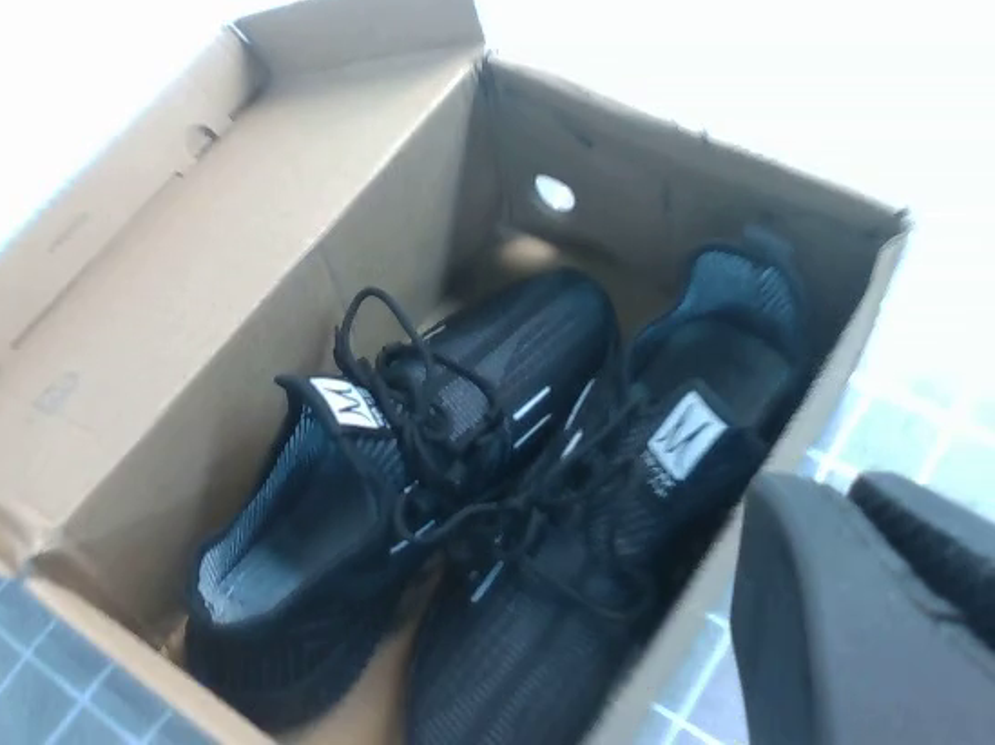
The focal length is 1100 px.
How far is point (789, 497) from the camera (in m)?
0.105
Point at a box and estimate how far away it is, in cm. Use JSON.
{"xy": [82, 414], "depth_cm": 49.0}
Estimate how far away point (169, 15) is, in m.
0.634
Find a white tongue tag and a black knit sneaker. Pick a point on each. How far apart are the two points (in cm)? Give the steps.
White tongue tag: at (691, 428), depth ≈ 42.2 cm
Black knit sneaker: at (408, 437), depth ≈ 46.3 cm
Offset across the image ≈ 10.8 cm
Depth offset = 46.3 - 42.2 = 4.1 cm
Total distance = sqrt(offset across the image^2 + depth offset^2) = sqrt(10.8^2 + 4.1^2) = 11.6 cm
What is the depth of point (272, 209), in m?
0.538
